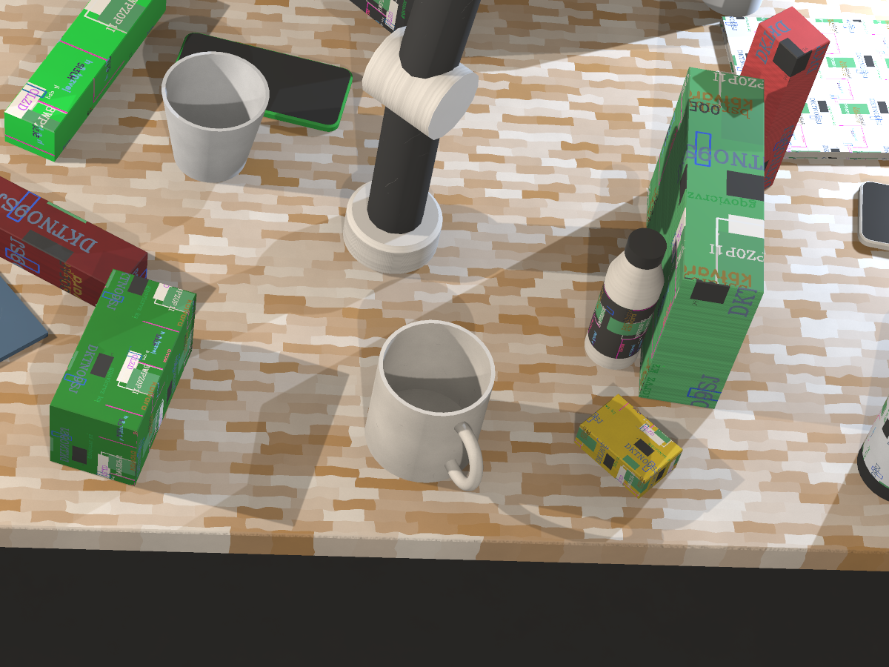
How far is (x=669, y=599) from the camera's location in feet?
8.86

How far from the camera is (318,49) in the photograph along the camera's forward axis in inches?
74.84

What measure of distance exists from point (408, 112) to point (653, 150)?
339 mm

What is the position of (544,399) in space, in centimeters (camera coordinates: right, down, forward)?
(7.9, 5.2, 171.2)

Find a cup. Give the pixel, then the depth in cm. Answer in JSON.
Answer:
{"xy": [213, 104], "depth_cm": 180.9}

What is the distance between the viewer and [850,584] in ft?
9.03

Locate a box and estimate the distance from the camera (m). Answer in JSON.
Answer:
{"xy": [706, 237], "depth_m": 1.631}

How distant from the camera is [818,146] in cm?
190.3

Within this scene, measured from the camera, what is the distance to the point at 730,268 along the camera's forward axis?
161.7 centimetres

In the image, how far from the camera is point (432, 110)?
1.60 metres

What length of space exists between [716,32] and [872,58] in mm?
142

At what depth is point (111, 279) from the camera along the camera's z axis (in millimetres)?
1629

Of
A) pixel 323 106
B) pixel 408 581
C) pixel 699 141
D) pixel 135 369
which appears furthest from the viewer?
pixel 408 581

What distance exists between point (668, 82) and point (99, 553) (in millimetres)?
1042

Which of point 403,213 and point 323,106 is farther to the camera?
point 323,106

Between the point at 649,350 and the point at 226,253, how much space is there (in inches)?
13.66

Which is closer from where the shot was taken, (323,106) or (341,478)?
(341,478)

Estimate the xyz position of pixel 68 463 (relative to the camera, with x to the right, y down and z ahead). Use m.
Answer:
(-0.277, 0.096, 1.611)

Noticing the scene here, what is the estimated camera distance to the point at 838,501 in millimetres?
1695
